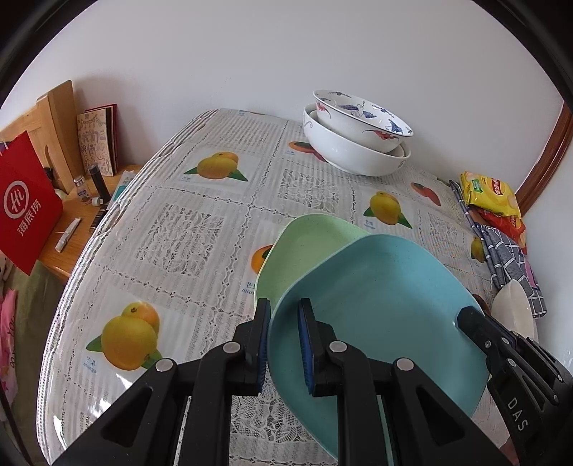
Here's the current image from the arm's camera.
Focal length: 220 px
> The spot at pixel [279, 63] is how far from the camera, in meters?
0.327 m or so.
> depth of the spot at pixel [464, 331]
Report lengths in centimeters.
11.5 cm or so.
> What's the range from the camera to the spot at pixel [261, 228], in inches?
Approximately 9.2 in.
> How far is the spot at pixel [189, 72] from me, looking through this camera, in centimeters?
Roughly 33.7 cm from the viewpoint.
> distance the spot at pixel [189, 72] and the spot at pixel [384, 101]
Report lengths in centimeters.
Somewhere around 43.2 cm.
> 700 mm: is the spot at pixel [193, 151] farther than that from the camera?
No.
